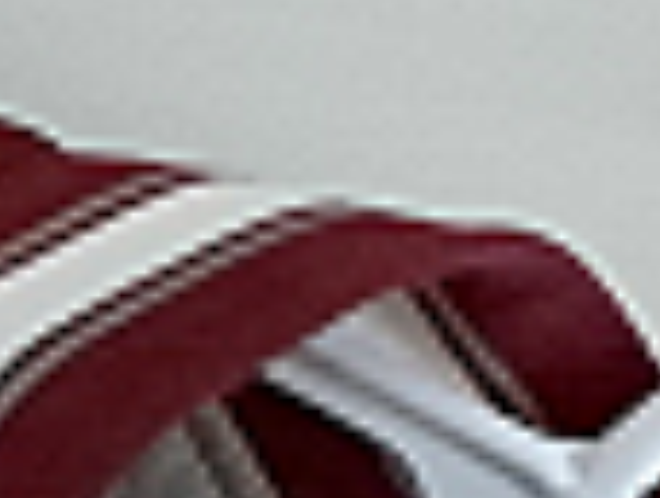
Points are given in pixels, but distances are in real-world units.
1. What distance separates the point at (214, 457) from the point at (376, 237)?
About 45 mm
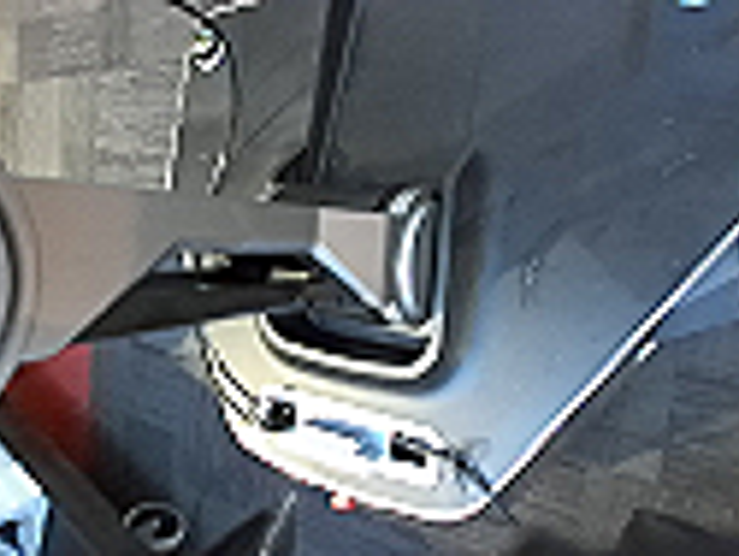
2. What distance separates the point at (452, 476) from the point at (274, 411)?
About 213 mm
